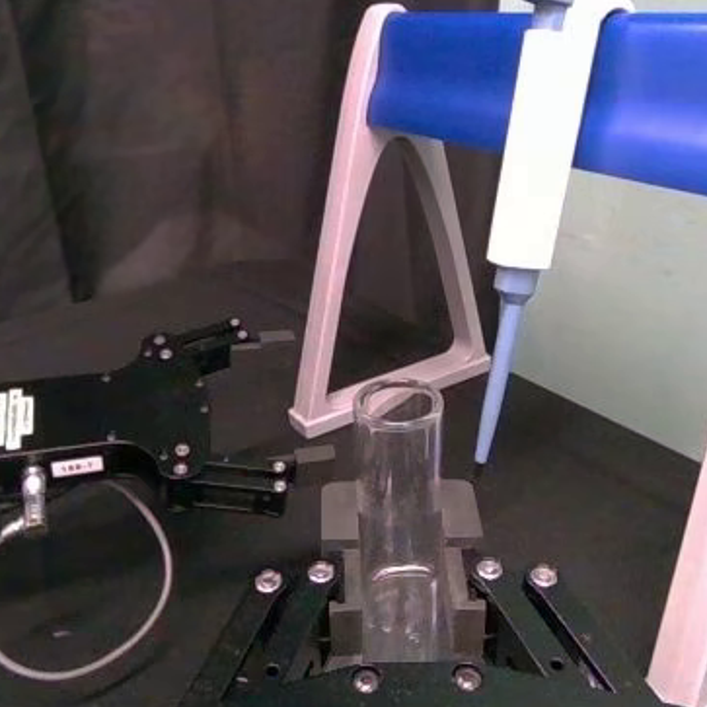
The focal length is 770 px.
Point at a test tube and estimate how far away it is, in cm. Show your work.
Location: (394, 491)
Edges: (359, 522), (441, 520)
Apparent size = √((441 − 359)² + (522 − 520)²) = 82 px
Physical size ≈ 1.5 cm
Depth = focal length × physical size ÷ apparent size = 770 × 1.5 ÷ 82 = 14.1 cm
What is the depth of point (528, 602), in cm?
13.4
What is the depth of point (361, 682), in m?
0.102
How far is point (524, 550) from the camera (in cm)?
42.1
